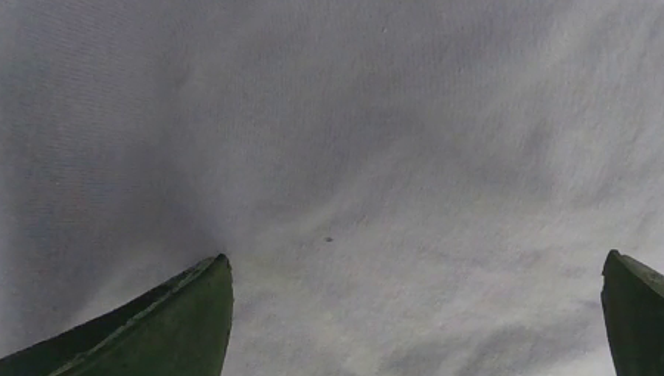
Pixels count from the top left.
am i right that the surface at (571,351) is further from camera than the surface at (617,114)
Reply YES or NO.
YES.
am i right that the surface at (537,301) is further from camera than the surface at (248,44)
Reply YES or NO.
YES.
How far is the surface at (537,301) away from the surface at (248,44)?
Approximately 10.6cm.
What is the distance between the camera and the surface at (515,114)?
I'd estimate 15.5cm.
